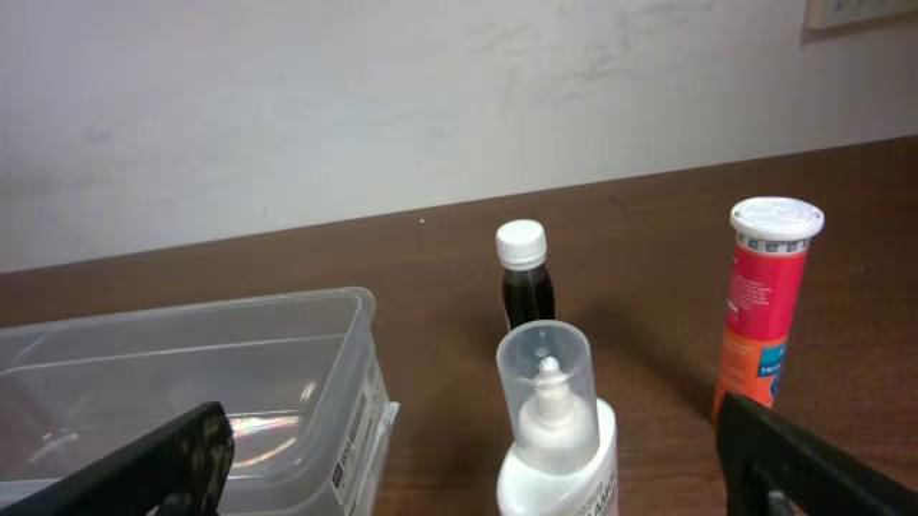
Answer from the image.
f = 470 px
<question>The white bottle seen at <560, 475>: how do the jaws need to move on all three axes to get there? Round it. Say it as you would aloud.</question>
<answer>One inch right; three inches down; two inches forward</answer>
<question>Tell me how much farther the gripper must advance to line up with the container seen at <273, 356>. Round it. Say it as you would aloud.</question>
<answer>Seven inches</answer>
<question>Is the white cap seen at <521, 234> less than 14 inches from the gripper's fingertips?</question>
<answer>Yes</answer>
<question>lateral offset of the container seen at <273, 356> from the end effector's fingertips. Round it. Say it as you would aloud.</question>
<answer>Five inches left</answer>
